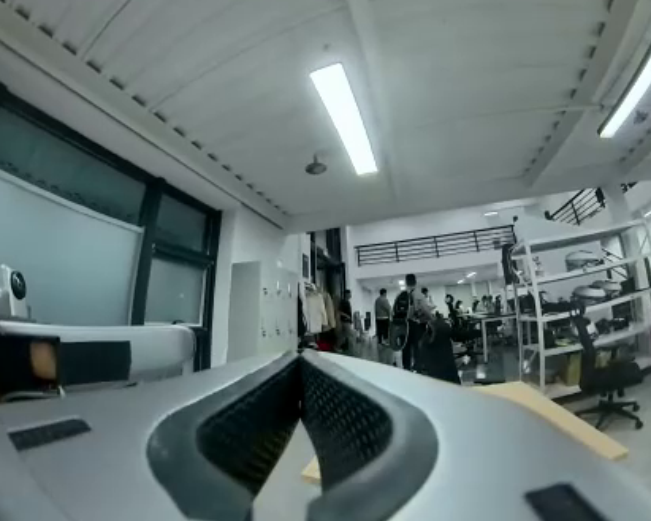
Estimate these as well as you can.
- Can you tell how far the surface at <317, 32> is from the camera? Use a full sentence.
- From the lens, the surface at <317, 32> is about 1.06 m away.
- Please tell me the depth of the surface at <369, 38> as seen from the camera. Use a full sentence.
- Along the camera's viewing axis, the surface at <369, 38> is 0.97 m out.
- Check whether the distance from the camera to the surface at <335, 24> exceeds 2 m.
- No.
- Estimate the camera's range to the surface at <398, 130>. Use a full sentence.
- The camera sees the surface at <398, 130> at a depth of 1.97 m.
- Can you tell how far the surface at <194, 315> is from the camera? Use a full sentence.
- The camera is separated from the surface at <194, 315> by 2.41 m.
